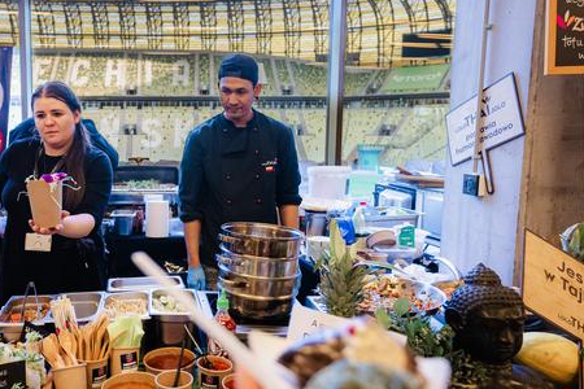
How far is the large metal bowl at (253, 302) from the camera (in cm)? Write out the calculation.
Edges: (224, 292), (296, 290)
Actual size ~ 25.8 cm
Size in the image = sqrt((296 - 224)**2 + (292 - 290)**2) = 72 px
Focal length ~ 480 px
Depth = focal length * actual size / size in the image = 480 * 25.8 / 72 = 172.0 cm
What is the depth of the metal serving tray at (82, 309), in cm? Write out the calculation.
Edges: (62, 295), (102, 295)
Actual size ~ 16.7 cm
Size in the image = 102 - 62 = 40 px
Depth = focal length * actual size / size in the image = 480 * 16.7 / 40 = 200.4 cm
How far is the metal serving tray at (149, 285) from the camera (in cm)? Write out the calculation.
Edges: (107, 284), (182, 283)
Actual size ~ 35.8 cm
Size in the image = sqrt((182 - 107)**2 + (284 - 283)**2) = 75 px
Depth = focal length * actual size / size in the image = 480 * 35.8 / 75 = 229.1 cm
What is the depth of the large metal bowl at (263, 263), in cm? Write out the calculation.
Edges: (217, 260), (299, 269)
Actual size ~ 28.9 cm
Size in the image = sqrt((299 - 217)**2 + (269 - 260)**2) = 82 px
Depth = focal length * actual size / size in the image = 480 * 28.9 / 82 = 169.2 cm
